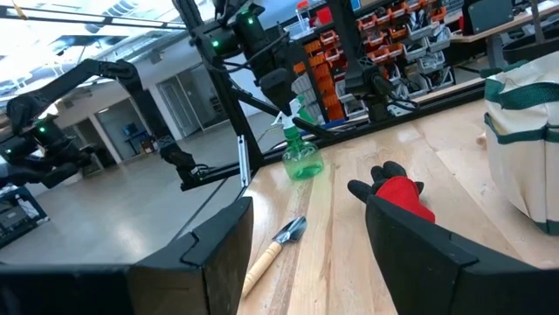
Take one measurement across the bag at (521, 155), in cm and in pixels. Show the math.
Actual span ≈ 14.4 cm
Edge pixels: (521, 65), (521, 211)
Span in the image = 211 - 65 = 146 px
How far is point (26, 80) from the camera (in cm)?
443.2
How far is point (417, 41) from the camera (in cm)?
208.5
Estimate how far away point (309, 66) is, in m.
2.685
